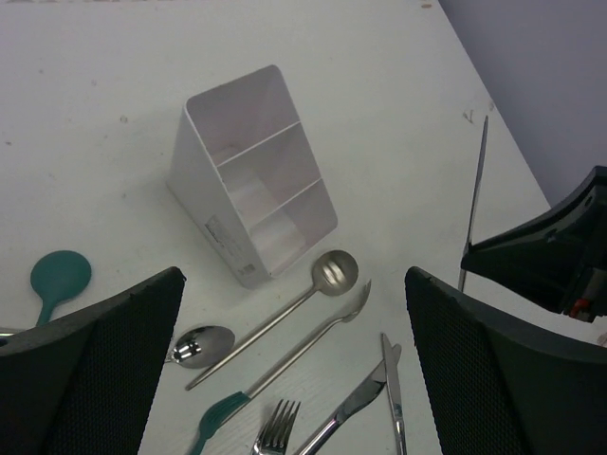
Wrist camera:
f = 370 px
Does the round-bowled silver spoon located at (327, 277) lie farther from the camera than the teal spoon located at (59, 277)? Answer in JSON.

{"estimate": true}

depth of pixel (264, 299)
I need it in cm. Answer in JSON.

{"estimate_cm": 38.0}

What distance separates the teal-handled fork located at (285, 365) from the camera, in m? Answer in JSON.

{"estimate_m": 0.367}

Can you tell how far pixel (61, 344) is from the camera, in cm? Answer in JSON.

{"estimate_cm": 7.9}

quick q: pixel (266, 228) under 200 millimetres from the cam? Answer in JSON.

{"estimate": false}

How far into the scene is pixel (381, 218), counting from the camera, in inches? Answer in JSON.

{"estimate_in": 19.0}

